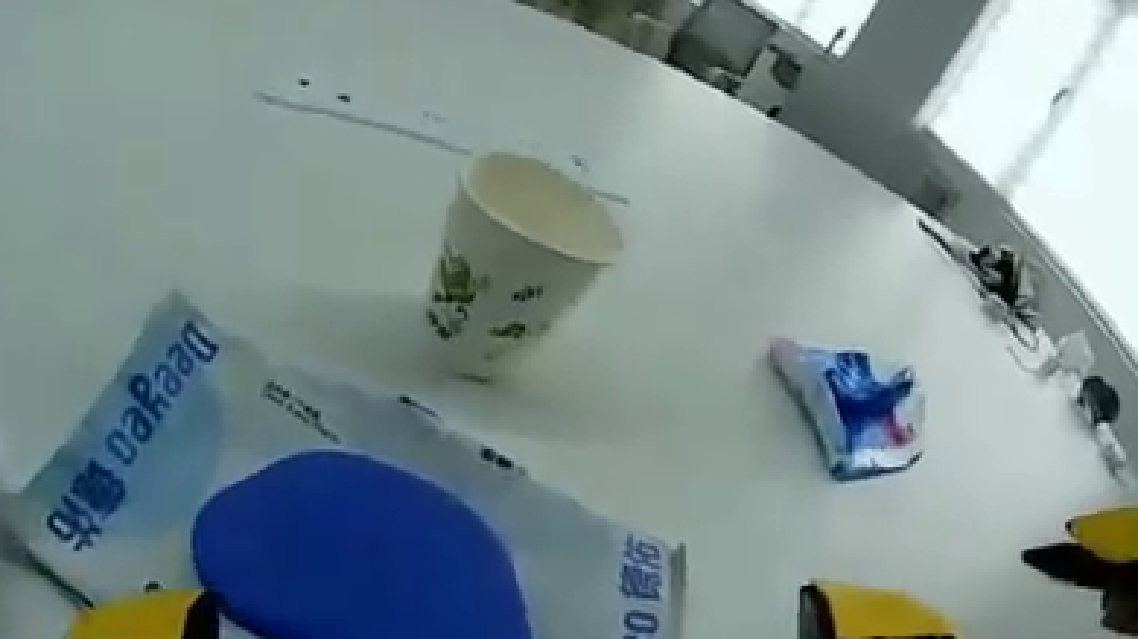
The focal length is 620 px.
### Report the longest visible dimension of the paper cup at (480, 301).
8.9 centimetres.

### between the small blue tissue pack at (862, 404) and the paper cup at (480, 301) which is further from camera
The small blue tissue pack.

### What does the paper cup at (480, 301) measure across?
6.0 centimetres.

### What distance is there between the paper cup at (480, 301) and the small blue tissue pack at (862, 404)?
28.5 centimetres.

